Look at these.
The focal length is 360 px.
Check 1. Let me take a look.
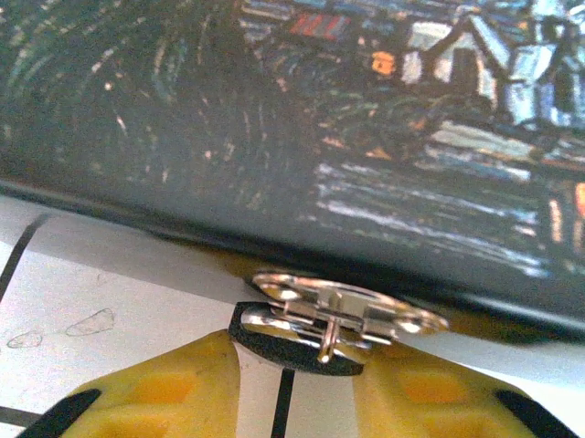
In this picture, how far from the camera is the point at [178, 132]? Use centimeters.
6.5 centimeters
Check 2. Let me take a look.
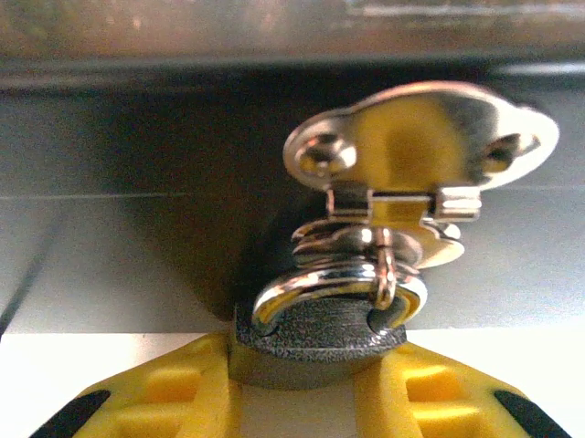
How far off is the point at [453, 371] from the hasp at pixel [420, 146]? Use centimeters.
4.9 centimeters
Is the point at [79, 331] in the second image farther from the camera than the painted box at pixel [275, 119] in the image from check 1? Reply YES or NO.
YES
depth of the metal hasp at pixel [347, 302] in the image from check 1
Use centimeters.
6.4 centimeters
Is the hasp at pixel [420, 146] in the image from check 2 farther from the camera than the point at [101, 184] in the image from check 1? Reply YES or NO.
NO
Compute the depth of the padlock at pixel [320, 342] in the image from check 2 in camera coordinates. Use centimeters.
6.7 centimeters
